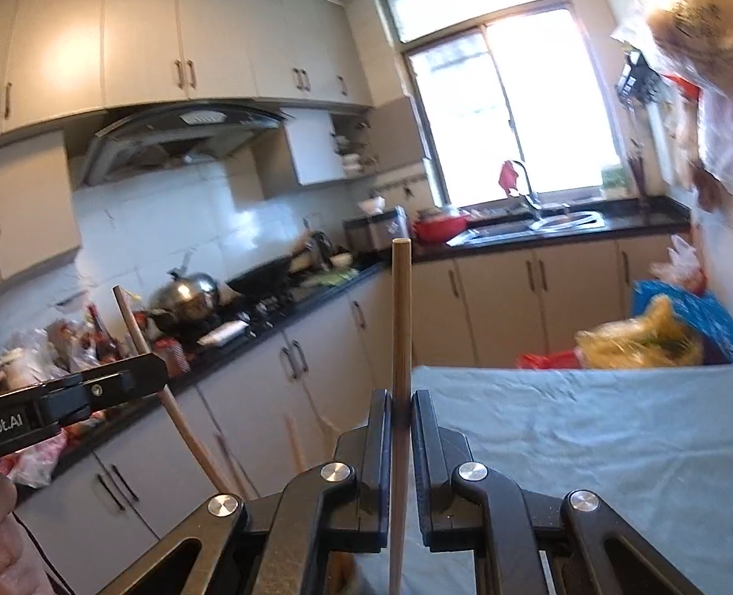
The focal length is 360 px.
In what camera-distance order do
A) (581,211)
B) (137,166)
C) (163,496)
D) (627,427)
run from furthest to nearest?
(581,211) > (137,166) > (163,496) > (627,427)

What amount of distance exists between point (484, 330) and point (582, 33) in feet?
5.753

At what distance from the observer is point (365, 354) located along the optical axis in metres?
1.642

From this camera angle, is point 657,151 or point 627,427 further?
point 657,151

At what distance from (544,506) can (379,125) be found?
7.831ft

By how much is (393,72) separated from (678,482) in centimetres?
238.6

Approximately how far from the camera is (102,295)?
117.9 centimetres

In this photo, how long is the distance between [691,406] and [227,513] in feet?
1.937

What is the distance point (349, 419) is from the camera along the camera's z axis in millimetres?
1526

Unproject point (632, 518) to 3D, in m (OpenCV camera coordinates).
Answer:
(0.282, 0.240, 0.256)

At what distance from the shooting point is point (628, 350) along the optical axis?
0.717 meters

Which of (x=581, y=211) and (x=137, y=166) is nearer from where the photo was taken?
(x=137, y=166)

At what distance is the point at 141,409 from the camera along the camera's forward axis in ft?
2.717

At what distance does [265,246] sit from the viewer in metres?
1.896

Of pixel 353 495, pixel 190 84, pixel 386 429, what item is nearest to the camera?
pixel 353 495

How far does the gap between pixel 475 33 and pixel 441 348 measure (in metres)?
1.910

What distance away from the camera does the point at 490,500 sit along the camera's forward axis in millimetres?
66

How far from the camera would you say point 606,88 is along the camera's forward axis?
1342mm

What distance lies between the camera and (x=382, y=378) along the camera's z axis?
1.733 metres

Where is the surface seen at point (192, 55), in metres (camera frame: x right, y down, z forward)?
(-0.738, -0.993, 1.117)

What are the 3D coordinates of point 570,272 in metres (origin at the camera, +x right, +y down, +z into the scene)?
(0.842, -0.107, 1.333)

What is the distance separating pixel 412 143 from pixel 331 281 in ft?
3.588

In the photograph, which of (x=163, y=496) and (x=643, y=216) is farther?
(x=643, y=216)
